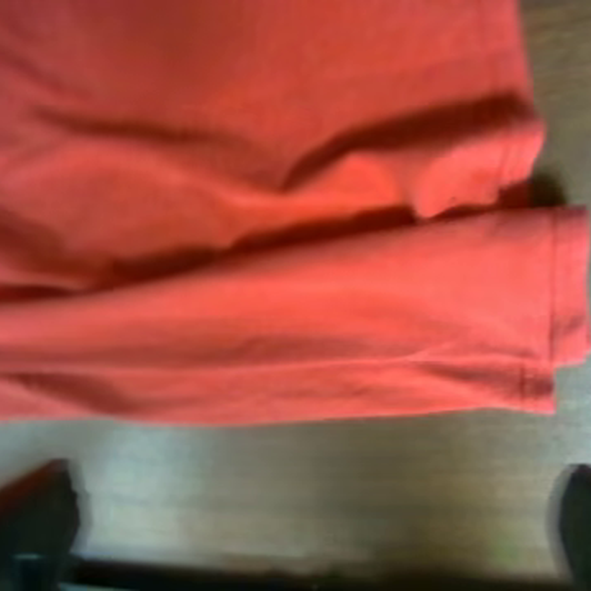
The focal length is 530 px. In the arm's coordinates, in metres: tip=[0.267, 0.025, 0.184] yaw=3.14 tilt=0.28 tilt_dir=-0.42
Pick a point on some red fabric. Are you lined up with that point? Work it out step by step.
Red fabric: pixel (84, 163)
Going straight down, the gripper lands at: (414, 253)
Offset right in the picture ≈ -0.190 m
Offset up in the picture ≈ 0.039 m
Picture right, in the arm's axes = (cos(yaw), sin(yaw)) = (cos(3.14), sin(3.14)) = (-1.000, 0.002)
Picture up, in the arm's axes = (-sin(yaw), cos(yaw)) = (-0.002, -1.000)
Move = offset right * picture right + offset up * picture up = -0.190 * (-1.000, 0.002) + 0.039 * (-0.002, -1.000) = (0.190, -0.039) m
Goal = tip + move = (0.267, 0.025) + (0.190, -0.039) = (0.457, -0.014) m
Distance to move = sqrt(0.190^2 + (-0.039)^2) = 0.194 m
Lined up (within 0.02 m)? 0.194 >= 0.02, so no
